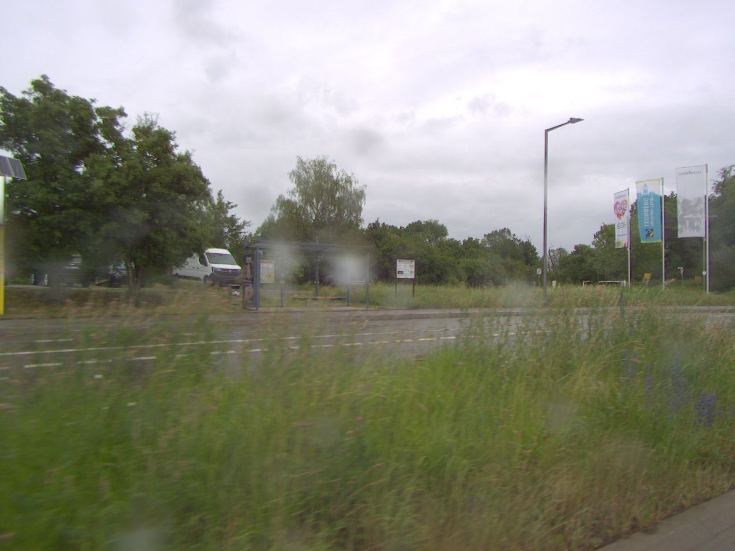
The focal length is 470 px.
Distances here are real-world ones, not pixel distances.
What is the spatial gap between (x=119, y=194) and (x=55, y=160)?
87.3 inches

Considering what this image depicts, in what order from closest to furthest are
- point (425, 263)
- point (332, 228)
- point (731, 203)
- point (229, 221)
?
1. point (229, 221)
2. point (425, 263)
3. point (332, 228)
4. point (731, 203)

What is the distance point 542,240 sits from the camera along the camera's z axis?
897 inches

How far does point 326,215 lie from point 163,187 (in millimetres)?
27140

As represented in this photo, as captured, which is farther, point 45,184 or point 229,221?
point 229,221

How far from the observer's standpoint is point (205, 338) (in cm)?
335

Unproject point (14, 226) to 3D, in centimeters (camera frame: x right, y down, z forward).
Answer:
(-1038, -140, 1357)

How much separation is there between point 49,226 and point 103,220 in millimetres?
1813

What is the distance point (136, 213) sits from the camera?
45.8ft

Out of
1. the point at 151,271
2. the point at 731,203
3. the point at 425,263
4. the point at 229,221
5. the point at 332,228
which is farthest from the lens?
the point at 731,203

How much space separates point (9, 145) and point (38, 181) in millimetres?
1796

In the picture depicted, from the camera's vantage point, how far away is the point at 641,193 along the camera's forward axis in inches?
1270

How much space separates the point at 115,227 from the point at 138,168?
6.18 ft

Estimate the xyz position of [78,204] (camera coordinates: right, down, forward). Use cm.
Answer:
(-898, -214, 1442)

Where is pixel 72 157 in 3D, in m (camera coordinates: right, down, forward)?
(-9.14, -3.51, 14.37)

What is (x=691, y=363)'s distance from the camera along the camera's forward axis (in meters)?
4.67

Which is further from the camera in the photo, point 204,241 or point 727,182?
point 727,182

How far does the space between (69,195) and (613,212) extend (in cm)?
3562

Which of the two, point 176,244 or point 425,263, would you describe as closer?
point 176,244

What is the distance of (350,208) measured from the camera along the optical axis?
4095 centimetres

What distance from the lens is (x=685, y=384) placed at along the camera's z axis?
444cm

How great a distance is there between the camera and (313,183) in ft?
141

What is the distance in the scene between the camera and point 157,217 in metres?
15.9
